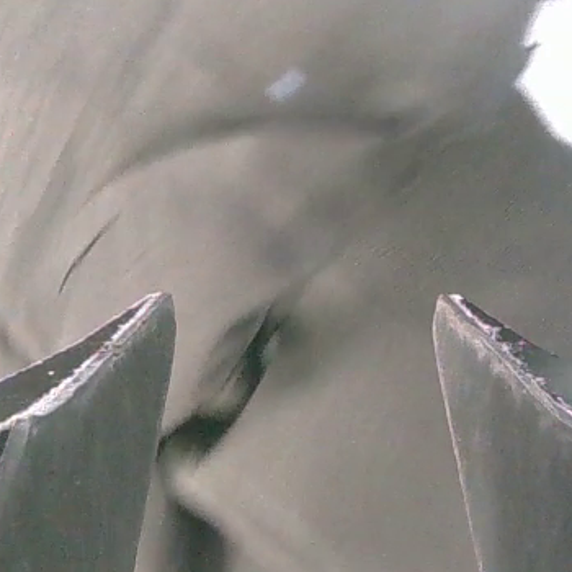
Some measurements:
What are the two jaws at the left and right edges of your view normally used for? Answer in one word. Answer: Gripping
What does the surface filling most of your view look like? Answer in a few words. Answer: Creased, greyish-beige sheet-like material
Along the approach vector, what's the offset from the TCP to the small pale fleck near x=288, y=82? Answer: 3.5 inches.
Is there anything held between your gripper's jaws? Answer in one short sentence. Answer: No, the jaws are open and nothing is held between them.
